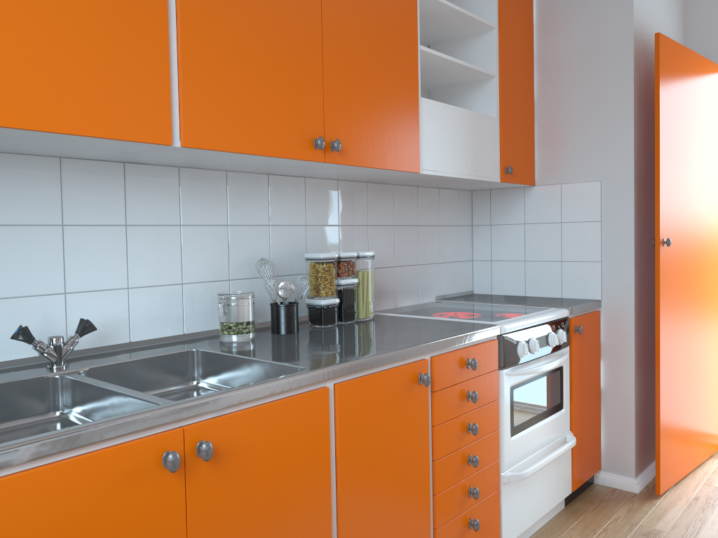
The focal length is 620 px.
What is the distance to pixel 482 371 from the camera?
2.06 m

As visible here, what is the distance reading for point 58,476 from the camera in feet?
3.35

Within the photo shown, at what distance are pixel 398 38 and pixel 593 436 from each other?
1.94 metres

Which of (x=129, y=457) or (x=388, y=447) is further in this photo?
(x=388, y=447)

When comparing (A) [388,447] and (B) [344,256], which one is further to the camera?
(B) [344,256]

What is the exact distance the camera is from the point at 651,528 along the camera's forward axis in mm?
2458

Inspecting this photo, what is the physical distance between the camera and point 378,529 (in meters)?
1.65

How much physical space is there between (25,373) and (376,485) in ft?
3.04

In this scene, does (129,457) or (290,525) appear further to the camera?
(290,525)

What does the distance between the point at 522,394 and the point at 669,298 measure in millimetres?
995

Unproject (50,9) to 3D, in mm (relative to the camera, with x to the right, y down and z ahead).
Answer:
(-611, -533, 1310)

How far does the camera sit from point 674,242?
2810 mm

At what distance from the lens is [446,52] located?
294 cm

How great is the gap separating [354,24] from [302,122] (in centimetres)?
43

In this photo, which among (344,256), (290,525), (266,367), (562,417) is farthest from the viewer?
(562,417)

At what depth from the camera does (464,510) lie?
198 centimetres

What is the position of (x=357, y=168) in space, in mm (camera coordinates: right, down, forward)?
(58, -320, 2125)

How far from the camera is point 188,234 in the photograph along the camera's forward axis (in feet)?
6.54

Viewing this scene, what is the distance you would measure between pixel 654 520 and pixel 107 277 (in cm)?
232

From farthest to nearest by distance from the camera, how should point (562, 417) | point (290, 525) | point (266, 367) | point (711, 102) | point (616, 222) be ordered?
point (711, 102)
point (616, 222)
point (562, 417)
point (266, 367)
point (290, 525)

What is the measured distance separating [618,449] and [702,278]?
3.14 feet

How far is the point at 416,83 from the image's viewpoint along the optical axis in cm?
230

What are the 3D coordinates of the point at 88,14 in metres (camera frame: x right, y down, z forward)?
(-0.56, -0.55, 1.37)
